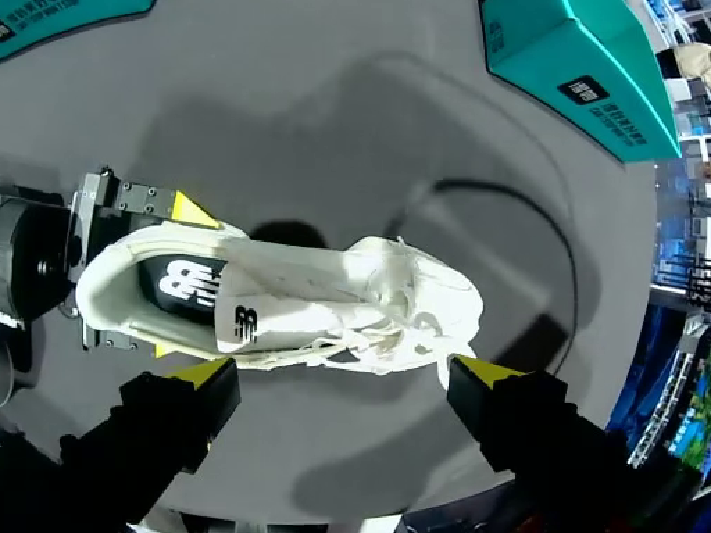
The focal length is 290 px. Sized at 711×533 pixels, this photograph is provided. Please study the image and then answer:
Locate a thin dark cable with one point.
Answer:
[567, 256]

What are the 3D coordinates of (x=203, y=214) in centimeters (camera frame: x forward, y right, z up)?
(18.2, -10.5, 3.5)

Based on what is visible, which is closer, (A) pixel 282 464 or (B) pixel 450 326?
(B) pixel 450 326

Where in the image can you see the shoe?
[310, 306]

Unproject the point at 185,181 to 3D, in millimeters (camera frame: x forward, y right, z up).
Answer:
(213, -144, 72)

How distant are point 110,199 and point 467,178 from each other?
31.1 centimetres

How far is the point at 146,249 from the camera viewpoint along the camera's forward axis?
131 millimetres

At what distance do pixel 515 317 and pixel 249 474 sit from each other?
360 mm

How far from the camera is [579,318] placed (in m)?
0.35

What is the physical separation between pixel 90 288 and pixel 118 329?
34 mm

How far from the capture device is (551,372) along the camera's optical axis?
1.149 feet

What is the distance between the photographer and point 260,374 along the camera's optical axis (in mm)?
248

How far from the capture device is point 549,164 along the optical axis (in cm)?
30.1

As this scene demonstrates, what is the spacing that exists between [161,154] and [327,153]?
0.15m

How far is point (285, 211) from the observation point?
23.7 cm

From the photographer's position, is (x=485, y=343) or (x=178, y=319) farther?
(x=485, y=343)

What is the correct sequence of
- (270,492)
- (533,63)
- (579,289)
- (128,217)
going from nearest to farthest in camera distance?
(128,217) → (533,63) → (270,492) → (579,289)

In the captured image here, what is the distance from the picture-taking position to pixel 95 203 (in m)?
0.13

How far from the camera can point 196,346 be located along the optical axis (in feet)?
0.51
